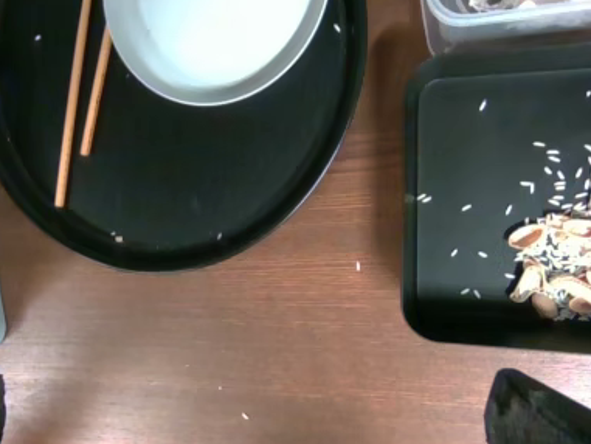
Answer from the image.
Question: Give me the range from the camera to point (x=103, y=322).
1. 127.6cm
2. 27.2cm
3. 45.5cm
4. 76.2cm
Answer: 3.

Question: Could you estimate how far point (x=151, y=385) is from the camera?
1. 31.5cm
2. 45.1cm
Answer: 2.

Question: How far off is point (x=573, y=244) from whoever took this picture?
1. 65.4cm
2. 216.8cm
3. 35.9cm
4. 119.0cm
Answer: 3.

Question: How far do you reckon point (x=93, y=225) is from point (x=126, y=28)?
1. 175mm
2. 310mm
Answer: 1.

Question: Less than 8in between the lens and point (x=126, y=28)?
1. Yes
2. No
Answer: 2.

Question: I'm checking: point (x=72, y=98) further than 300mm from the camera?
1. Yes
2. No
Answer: 1.

